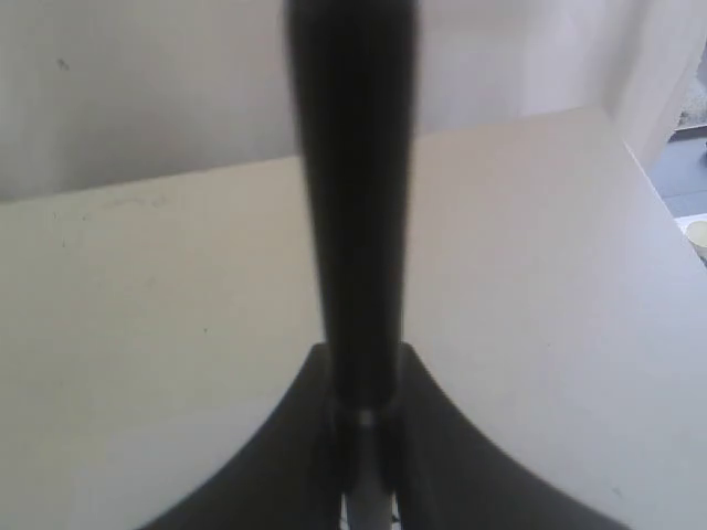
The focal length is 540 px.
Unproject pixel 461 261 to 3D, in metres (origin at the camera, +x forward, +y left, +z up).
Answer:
(0.439, -0.088, -0.016)

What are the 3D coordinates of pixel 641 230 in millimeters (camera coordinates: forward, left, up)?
(433, -228, 9)

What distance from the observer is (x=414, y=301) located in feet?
1.38

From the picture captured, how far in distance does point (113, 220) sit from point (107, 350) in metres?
0.15

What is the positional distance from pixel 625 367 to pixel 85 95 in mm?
560

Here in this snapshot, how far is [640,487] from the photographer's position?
318 mm

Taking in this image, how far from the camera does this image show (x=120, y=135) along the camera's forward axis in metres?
0.62

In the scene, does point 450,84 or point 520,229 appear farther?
point 450,84

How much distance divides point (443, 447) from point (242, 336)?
0.36 m

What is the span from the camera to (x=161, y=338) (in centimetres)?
43.5

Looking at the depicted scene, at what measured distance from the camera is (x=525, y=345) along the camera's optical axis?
1.261 feet

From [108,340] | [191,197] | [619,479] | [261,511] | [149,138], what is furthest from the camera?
[149,138]

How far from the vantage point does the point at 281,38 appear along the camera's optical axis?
0.55 m

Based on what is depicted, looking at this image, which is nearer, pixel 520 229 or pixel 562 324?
pixel 562 324

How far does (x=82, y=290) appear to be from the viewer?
18.87 inches

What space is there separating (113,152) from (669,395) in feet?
1.93

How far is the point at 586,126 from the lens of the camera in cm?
51.6

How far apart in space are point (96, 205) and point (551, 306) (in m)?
0.43

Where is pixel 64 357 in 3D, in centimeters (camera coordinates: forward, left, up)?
(43.7, 22.9, -9.2)

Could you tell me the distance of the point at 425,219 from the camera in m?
0.47

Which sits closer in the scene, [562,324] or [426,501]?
[426,501]

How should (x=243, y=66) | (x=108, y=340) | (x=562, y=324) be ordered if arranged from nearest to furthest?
1. (x=562, y=324)
2. (x=108, y=340)
3. (x=243, y=66)

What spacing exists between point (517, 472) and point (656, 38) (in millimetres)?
610
